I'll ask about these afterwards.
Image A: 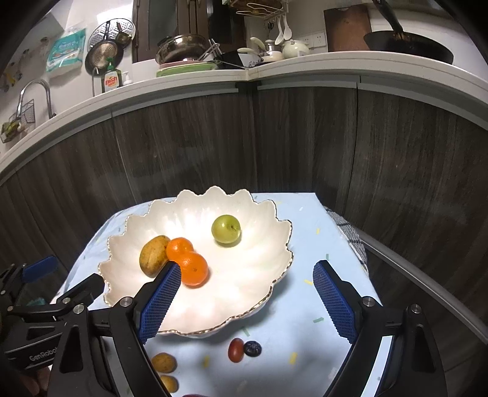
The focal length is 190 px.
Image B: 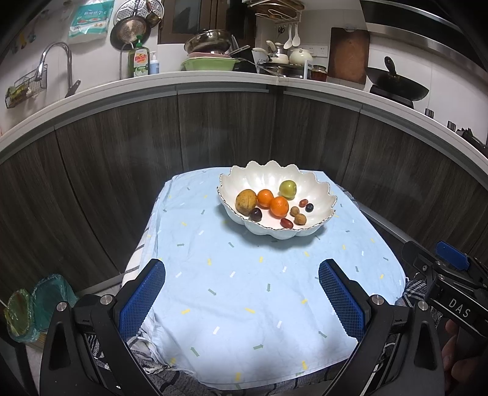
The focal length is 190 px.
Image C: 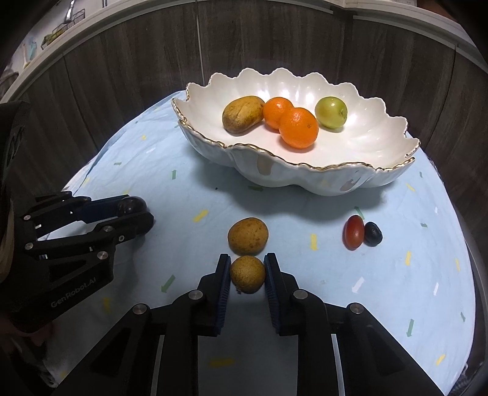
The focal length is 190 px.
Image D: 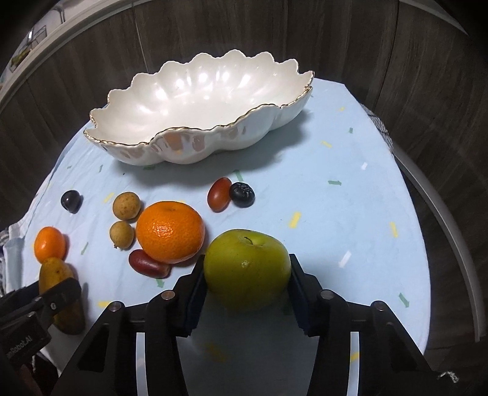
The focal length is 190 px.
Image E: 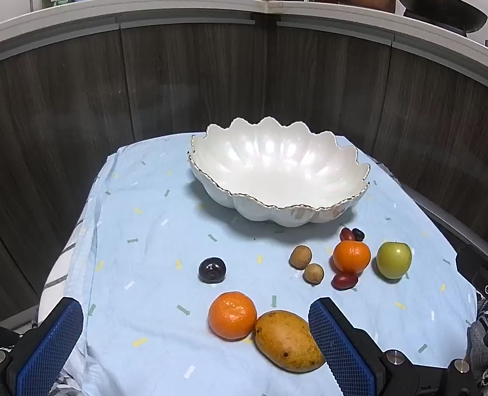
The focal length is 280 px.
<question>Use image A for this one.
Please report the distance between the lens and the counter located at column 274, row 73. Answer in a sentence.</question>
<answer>Seen from the camera, the counter located at column 274, row 73 lies at a depth of 15.7 inches.</answer>
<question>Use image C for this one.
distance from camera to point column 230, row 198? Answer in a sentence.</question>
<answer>The estimated depth of point column 230, row 198 from the camera is 6.6 inches.</answer>
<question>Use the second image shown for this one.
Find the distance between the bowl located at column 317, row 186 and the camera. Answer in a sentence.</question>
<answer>In camera coordinates, the bowl located at column 317, row 186 has a depth of 18.7 inches.</answer>
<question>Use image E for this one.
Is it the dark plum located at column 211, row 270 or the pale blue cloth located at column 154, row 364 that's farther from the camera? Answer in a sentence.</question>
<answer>Comparing how far the dark plum located at column 211, row 270 and the pale blue cloth located at column 154, row 364 are from the camera, the farther is the dark plum.</answer>
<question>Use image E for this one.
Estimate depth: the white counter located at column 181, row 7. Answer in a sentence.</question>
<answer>The white counter located at column 181, row 7 appears at a camera distance of 19.9 inches.</answer>
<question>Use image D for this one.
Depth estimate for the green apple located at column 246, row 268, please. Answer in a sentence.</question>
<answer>The green apple located at column 246, row 268 appears at a camera distance of 3.3 inches.</answer>
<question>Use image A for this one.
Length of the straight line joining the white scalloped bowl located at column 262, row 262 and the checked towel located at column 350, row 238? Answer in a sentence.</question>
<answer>A straight line from the white scalloped bowl located at column 262, row 262 to the checked towel located at column 350, row 238 would be 6.9 inches long.</answer>
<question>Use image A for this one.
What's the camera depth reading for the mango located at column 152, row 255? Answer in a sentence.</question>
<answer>The mango located at column 152, row 255 has a depth from the camera of 10.3 inches.</answer>
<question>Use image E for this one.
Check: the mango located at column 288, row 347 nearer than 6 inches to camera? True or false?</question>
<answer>false</answer>
